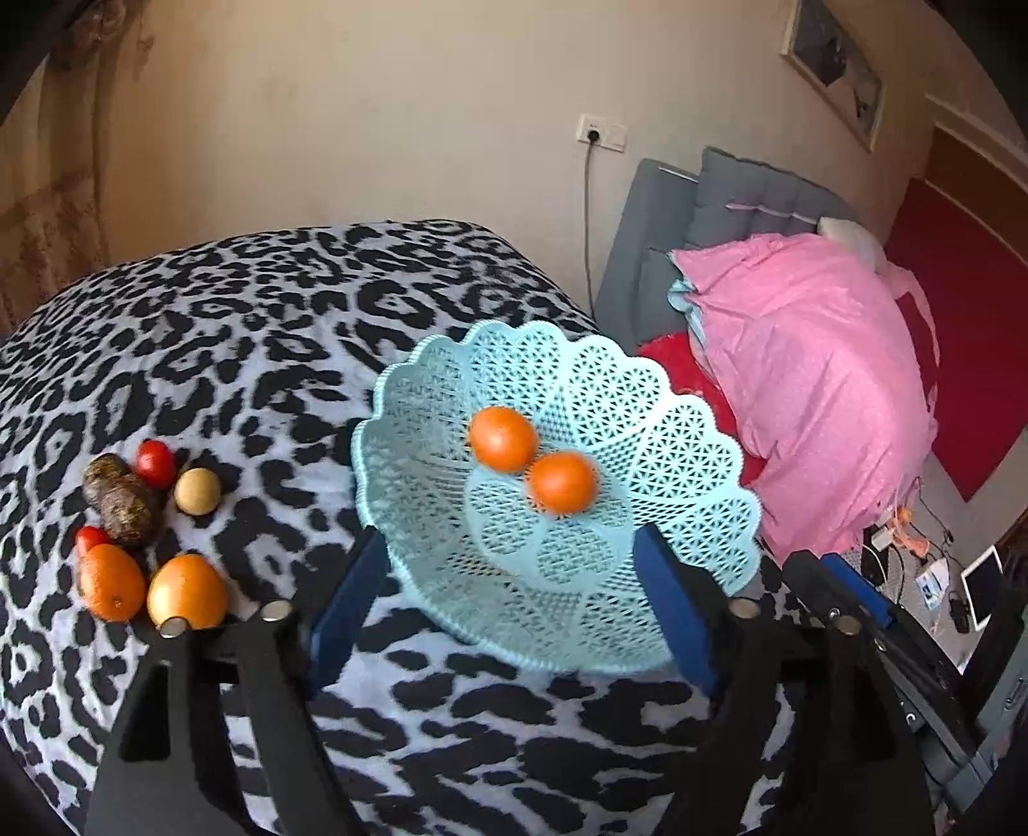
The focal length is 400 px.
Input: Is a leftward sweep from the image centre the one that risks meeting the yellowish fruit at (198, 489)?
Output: yes
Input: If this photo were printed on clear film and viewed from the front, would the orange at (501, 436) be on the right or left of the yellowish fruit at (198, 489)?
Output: right
